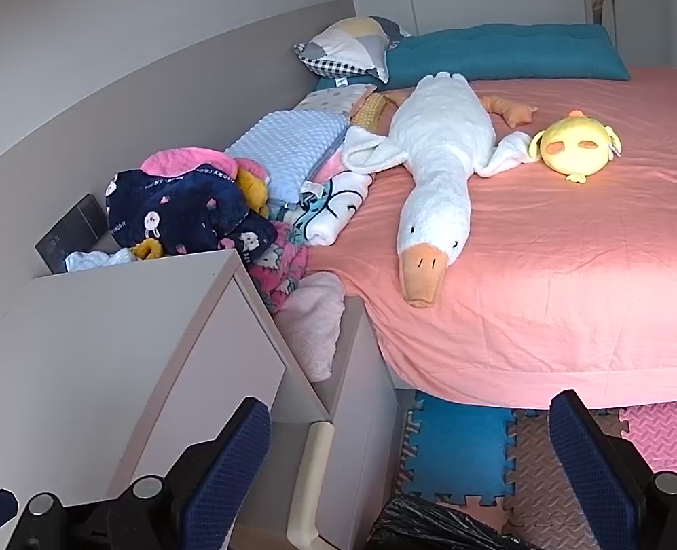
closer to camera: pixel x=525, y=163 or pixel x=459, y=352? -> Pretty sure it's pixel x=459, y=352.
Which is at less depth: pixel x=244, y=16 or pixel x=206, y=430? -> Closer: pixel x=206, y=430
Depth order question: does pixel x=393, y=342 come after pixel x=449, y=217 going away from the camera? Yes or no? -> Yes
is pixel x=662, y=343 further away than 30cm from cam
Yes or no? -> Yes
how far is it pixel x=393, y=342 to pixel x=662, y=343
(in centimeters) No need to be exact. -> About 57cm apart.
